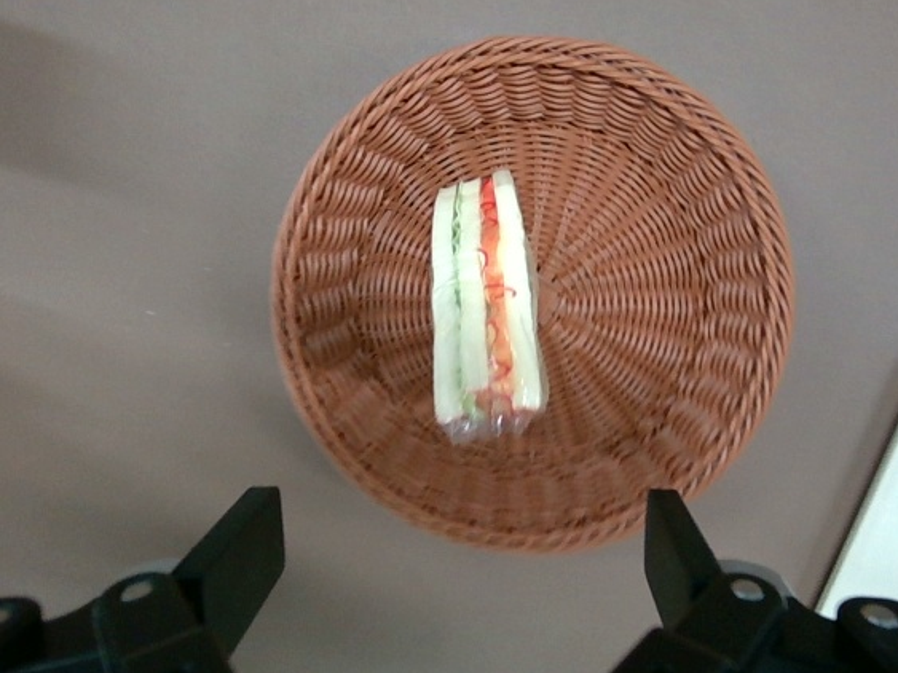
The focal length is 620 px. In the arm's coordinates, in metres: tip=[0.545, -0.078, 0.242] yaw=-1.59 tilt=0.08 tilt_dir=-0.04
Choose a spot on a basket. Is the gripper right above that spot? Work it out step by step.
Basket: pixel (657, 235)
Spot straight below the gripper: (486, 393)
Error right in the image ≈ 0.103 m
Error up in the image ≈ 0.071 m
Image right, in the arm's axes = (cos(yaw), sin(yaw)) = (cos(-1.59), sin(-1.59)) = (-0.019, -1.000)
Image up, in the arm's axes = (-sin(yaw), cos(yaw)) = (1.000, -0.019)
Move = error right × image right + error up × image up = 0.103 × (-0.019, -1.000) + 0.071 × (1.000, -0.019) = (0.069, -0.104) m
Target = tip + move = (0.545, -0.078) + (0.069, -0.104) = (0.614, -0.182) m
Distance to move = √(0.069² + (-0.104)²) = 0.125 m
Lined up (within 0.02 m)? 0.125 ≥ 0.02, so no
